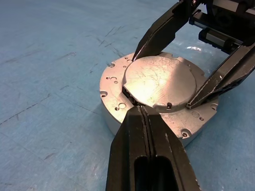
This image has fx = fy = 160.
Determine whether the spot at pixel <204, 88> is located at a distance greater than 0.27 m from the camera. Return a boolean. false
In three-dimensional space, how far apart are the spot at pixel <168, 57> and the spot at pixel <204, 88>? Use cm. 5.1 cm
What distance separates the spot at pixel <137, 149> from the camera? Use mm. 62 mm
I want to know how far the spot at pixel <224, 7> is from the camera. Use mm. 123 mm
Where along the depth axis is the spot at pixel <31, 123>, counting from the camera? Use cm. 13.6 cm
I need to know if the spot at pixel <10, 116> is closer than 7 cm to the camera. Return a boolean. false
